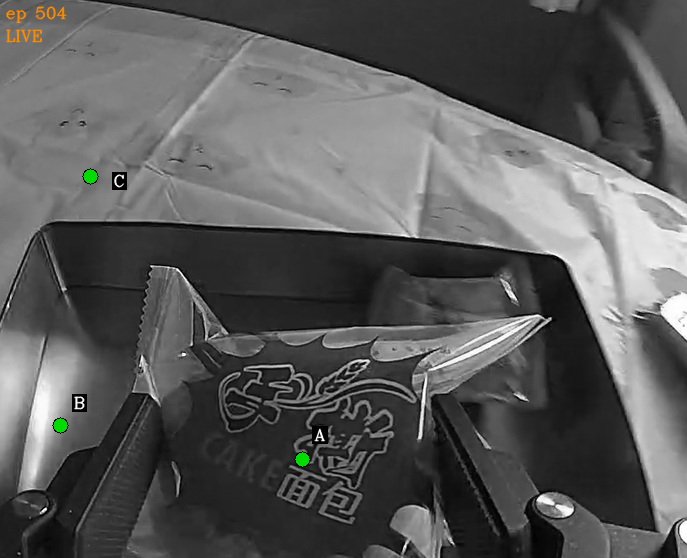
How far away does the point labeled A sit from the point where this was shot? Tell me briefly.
3.9 in or so.
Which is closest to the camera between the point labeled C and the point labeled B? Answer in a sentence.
The point labeled B is closest.
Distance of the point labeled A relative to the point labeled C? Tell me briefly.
About 11.1 in, straight-line.
